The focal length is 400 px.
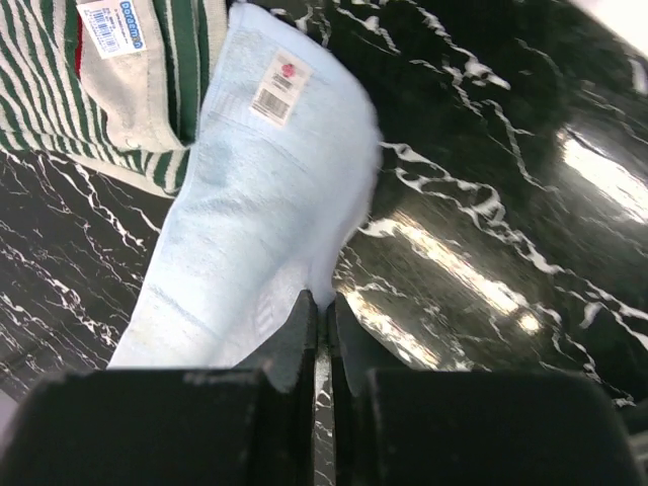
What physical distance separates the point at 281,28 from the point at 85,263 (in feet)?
1.32

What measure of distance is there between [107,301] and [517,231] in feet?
1.64

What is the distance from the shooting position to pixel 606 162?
0.759ft

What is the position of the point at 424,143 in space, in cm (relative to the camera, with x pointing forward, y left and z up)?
(26.8, -6.5, 7.0)

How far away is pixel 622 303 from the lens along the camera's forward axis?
26.4 cm

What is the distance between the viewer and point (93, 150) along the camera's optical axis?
37.7 cm

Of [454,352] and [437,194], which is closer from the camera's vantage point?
[437,194]

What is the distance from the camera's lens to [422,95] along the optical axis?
0.26 metres

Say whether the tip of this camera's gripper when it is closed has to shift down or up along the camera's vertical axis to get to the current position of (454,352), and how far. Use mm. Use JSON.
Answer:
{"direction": "down", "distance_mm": 71}

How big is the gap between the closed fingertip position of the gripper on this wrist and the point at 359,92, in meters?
0.17

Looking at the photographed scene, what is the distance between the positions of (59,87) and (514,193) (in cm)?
37.6

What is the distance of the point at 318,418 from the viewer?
0.299 ft

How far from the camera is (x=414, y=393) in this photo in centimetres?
3.3

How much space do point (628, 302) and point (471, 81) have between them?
180 mm

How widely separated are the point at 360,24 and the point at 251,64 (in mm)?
84

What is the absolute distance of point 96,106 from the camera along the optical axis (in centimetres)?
32.8

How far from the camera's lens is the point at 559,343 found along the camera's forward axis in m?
0.30

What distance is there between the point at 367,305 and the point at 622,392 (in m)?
0.20

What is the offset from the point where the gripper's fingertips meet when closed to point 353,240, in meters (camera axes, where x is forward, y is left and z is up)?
(0.178, -0.023, 0.025)

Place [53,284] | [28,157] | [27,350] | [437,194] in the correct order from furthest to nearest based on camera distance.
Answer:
[27,350] > [53,284] > [28,157] > [437,194]

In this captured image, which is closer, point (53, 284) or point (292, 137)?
point (292, 137)

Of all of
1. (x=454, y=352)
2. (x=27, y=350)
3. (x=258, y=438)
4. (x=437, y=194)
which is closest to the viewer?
(x=258, y=438)

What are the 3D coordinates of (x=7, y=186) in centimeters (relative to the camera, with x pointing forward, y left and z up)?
(49.4, 40.4, 7.6)

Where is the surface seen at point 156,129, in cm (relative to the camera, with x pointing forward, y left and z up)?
(29.0, 12.6, 8.7)

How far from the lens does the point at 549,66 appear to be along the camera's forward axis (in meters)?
0.22

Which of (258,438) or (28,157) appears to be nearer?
(258,438)

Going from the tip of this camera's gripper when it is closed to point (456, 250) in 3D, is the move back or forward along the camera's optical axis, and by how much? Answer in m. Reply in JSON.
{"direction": "forward", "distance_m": 0.145}
